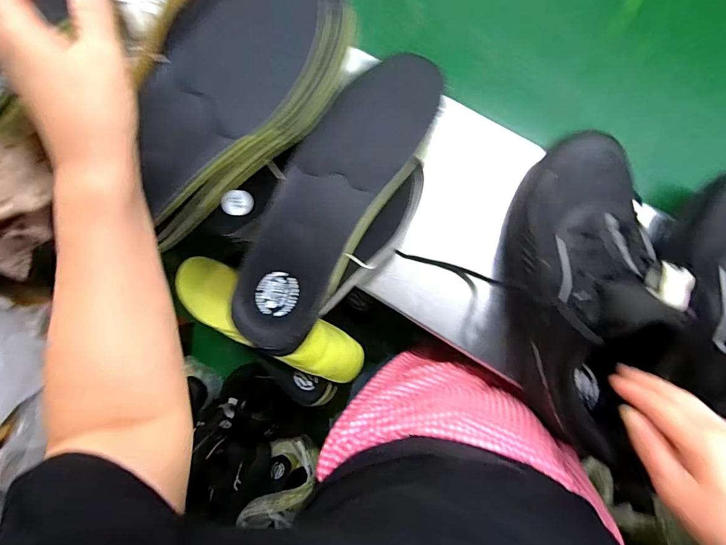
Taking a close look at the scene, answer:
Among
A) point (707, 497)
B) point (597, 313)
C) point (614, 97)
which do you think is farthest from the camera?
point (614, 97)

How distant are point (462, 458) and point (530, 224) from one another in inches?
8.67

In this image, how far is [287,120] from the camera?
35.1cm

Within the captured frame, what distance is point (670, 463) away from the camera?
0.24 metres

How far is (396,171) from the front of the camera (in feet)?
1.17

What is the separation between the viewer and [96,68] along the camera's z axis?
204 millimetres

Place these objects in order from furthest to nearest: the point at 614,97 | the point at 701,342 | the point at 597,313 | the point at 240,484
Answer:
the point at 240,484 → the point at 614,97 → the point at 701,342 → the point at 597,313

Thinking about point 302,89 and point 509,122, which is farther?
point 509,122

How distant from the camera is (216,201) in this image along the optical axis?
0.37 m

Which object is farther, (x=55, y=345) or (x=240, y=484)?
(x=240, y=484)

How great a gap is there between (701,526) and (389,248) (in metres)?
0.30

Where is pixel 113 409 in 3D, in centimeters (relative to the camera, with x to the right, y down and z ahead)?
(-15.6, 8.5, 24.3)

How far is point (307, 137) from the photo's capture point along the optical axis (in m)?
0.37

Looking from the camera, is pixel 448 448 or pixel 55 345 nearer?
pixel 55 345

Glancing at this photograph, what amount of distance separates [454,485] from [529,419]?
0.17 metres

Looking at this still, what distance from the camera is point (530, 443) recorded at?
1.157ft

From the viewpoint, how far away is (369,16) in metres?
0.47

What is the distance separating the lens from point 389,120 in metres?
0.37

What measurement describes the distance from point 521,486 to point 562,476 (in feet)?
0.27

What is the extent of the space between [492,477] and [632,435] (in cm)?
9.9

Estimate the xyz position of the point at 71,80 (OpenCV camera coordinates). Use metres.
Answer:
(-0.150, -0.099, 0.198)

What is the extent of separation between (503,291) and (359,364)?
10.79 inches

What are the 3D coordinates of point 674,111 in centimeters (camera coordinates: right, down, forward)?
(35.1, -18.2, 43.5)
